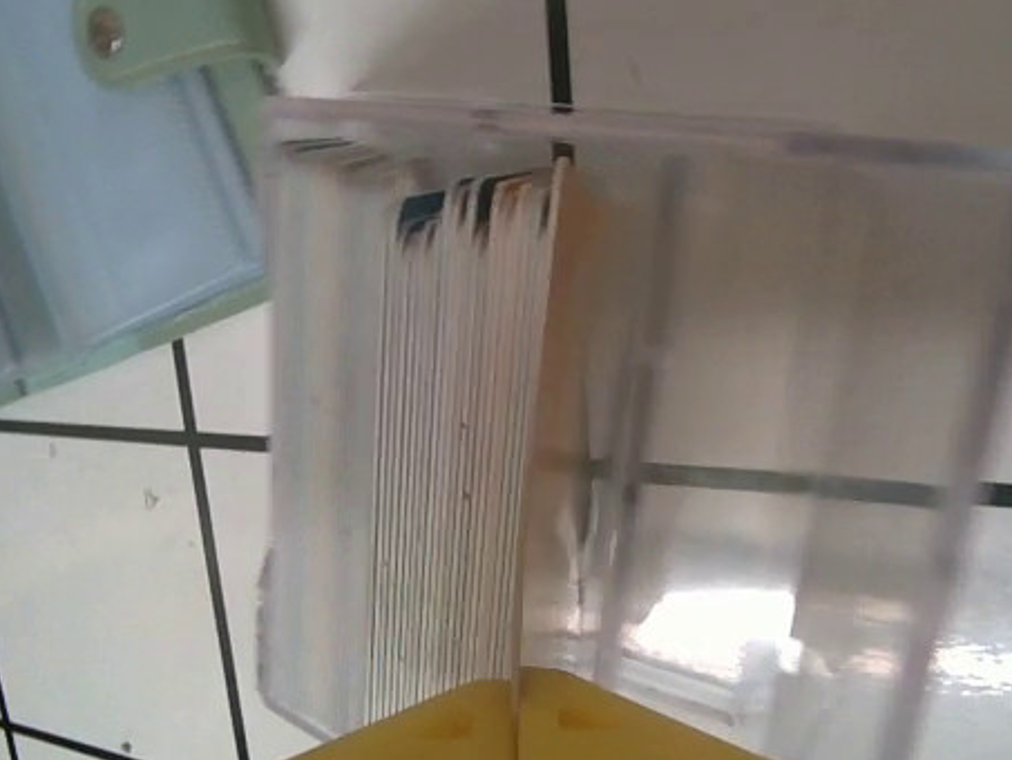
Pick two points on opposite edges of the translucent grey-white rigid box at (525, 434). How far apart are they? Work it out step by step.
True span ≈ 12.0 cm
Edges: (276, 406), (978, 485)
Apparent span = √((978 − 276)² + (485 − 406)²) = 706 px
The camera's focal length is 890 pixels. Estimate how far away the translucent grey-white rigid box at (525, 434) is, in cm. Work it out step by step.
Depth = focal length × true span ÷ apparent span = 890 × 12.0 ÷ 706 = 15.1 cm
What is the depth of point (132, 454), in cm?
22.2
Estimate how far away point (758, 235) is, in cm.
14.5
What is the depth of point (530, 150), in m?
0.156
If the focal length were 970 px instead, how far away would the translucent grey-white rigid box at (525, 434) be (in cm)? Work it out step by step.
Depth = focal length × true span ÷ apparent span = 970 × 12.0 ÷ 706 = 16.5 cm
